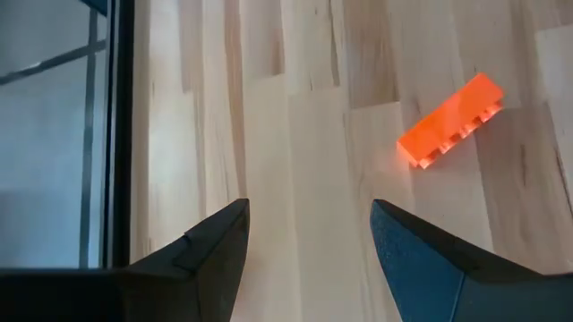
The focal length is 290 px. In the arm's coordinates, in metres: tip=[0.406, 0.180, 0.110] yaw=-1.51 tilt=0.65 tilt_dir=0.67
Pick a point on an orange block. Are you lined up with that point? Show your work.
Orange block: at (472, 106)
Where the gripper would land if lowered straight down: (365, 213)
Offset right in the image ≈ 0.070 m
Offset up in the image ≈ 0.062 m
Image right, in the arm's axes = (cos(yaw), sin(yaw)) = (cos(-1.51), sin(-1.51)) = (0.061, -0.998)
Image up, in the arm's axes = (-sin(yaw), cos(yaw)) = (0.998, 0.061)
Move = offset right × image right + offset up × image up = 0.070 × (0.061, -0.998) + 0.062 × (0.998, 0.061) = (0.066, -0.066) m
Goal = tip + move = (0.406, 0.180) + (0.066, -0.066) = (0.472, 0.114) m
Distance to move = √(0.066² + (-0.066)²) = 0.093 m
Lined up (within 0.02 m)? 0.093 ≥ 0.02, so no
